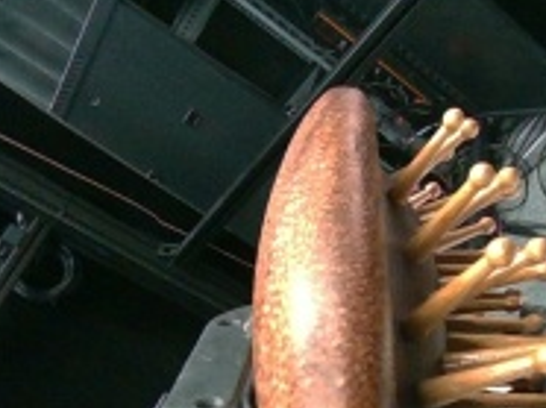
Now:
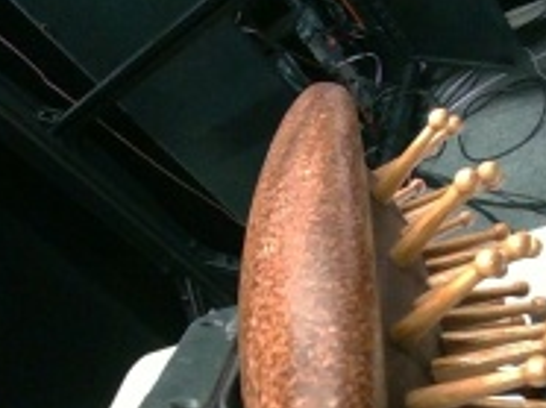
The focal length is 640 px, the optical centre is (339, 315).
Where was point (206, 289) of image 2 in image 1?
hidden
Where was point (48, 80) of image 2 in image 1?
[163, 220]
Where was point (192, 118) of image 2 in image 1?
hidden
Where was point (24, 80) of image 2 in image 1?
[144, 225]
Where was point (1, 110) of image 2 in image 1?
[130, 255]
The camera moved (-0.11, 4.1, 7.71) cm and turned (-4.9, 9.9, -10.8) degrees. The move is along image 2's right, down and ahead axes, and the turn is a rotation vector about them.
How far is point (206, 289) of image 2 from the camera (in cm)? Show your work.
Same point in image 1: hidden, so can't triangulate
Depth by eye ≈ 157.4 cm
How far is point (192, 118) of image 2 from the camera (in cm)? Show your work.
Same point in image 1: hidden, so can't triangulate
Depth by eye ≈ 145.5 cm
